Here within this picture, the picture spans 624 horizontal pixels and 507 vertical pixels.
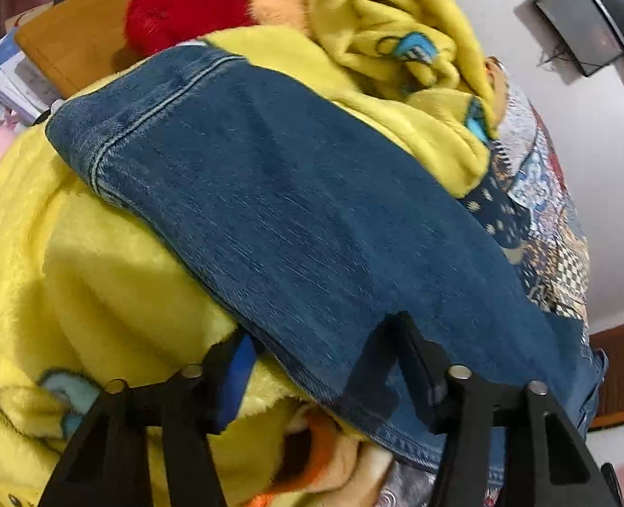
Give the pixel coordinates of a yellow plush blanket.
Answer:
(75, 272)

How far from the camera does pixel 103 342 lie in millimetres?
75

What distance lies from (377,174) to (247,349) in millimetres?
93

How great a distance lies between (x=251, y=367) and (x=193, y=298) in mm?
30

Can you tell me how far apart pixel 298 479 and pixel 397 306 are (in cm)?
8.8

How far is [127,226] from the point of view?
0.274 feet

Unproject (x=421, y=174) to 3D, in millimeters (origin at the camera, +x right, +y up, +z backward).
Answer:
(57, 41, -134)

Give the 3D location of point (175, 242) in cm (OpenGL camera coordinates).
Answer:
(-4.4, 0.3, -8.3)

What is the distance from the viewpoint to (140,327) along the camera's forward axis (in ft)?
0.27

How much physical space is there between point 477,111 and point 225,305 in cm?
19.5

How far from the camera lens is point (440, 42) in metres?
0.14

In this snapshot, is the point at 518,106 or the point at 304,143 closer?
the point at 304,143

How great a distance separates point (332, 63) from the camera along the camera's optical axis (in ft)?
0.55

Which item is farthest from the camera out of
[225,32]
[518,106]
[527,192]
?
[527,192]

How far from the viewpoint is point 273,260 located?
9.5 cm

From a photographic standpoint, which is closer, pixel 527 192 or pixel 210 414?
pixel 210 414

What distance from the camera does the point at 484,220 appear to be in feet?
0.59

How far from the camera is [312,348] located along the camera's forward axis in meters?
0.09
